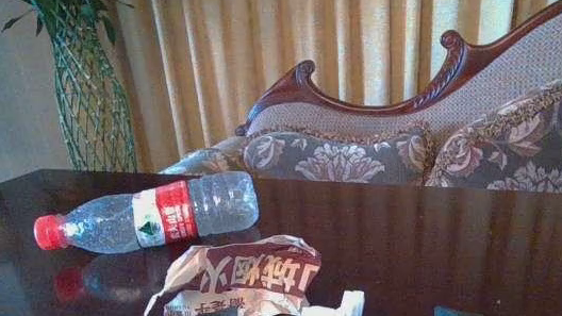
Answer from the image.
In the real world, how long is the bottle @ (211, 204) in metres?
0.205 meters
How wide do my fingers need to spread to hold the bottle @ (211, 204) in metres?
0.054 meters
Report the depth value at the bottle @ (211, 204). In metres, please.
0.404 meters
